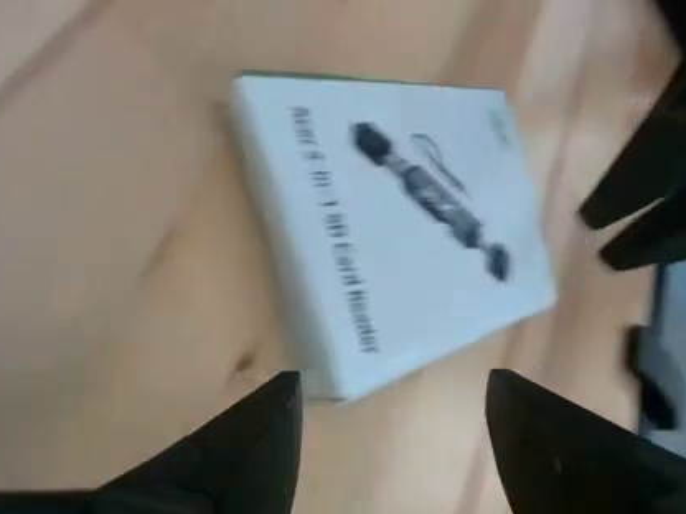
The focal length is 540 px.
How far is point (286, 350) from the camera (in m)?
0.146
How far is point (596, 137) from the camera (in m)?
0.303
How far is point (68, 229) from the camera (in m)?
0.116
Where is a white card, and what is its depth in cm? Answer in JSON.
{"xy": [389, 223], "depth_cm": 15.4}
